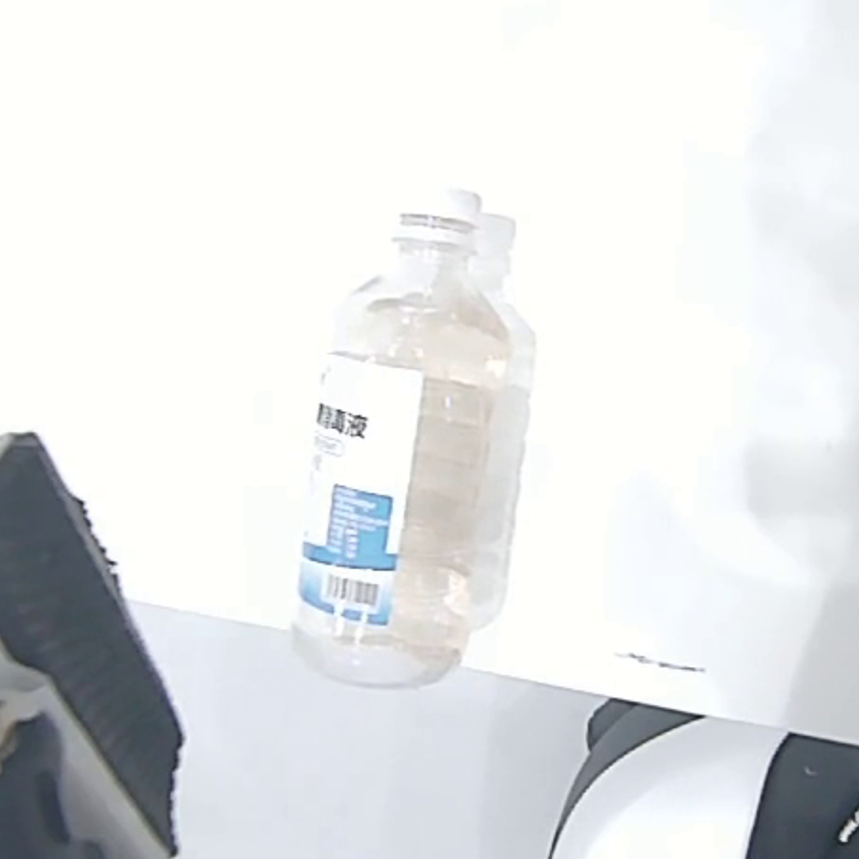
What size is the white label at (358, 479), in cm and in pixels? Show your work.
True size ≈ 8.8 cm
Edge pixels: (339, 615), (375, 365)
Size in the image = √((375 - 339)² + (615 - 365)²) = 253 px
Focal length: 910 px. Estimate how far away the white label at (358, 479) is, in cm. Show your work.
Depth = focal length · true size / size in the image = 910 · 8.8 / 253 = 31.7 cm
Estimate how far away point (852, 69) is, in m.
0.332
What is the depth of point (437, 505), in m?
0.324
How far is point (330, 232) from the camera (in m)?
0.372
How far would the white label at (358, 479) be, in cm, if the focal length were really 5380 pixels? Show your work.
Depth = focal length · true size / size in the image = 5380 · 8.8 / 253 = 187.1 cm
